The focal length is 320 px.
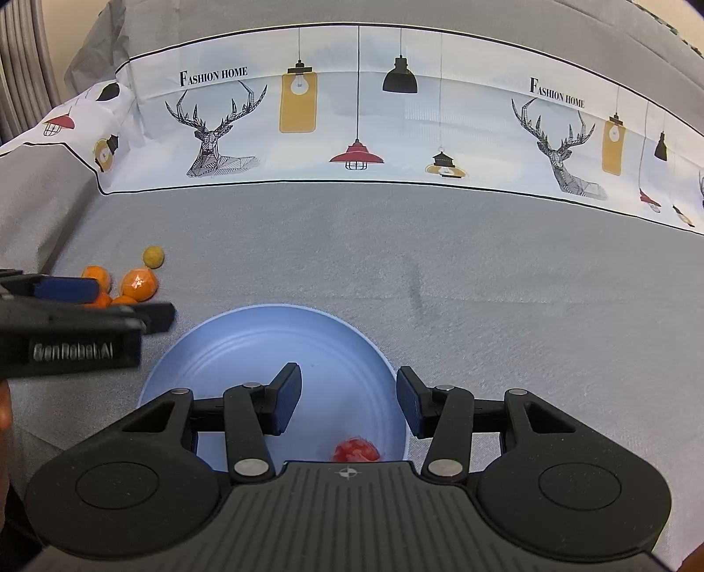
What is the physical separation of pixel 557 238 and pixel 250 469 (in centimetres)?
44.8

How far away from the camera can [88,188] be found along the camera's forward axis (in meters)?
0.393

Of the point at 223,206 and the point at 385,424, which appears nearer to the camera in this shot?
the point at 385,424

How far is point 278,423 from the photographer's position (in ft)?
0.304

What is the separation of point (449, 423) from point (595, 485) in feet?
0.132

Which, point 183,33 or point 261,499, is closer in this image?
point 261,499

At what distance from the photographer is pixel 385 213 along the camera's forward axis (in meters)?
0.395

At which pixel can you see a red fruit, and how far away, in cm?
(356,450), 19.2 cm

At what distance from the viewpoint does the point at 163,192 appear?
1.458 feet

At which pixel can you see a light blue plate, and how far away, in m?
(264,343), 0.268 m

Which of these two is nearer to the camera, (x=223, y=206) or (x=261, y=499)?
(x=261, y=499)

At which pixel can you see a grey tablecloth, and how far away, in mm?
[483, 286], 317 mm

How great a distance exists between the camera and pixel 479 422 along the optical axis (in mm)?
85

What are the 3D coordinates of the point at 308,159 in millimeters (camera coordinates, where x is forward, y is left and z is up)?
(483, 61, 208)

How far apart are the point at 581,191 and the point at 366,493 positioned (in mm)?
618

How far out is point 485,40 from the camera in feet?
1.315

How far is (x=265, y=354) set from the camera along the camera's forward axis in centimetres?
26.2

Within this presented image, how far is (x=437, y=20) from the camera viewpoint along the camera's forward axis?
39.2 centimetres

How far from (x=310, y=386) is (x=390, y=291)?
4.79 inches

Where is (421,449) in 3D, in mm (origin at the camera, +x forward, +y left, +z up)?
(214, -53, -113)
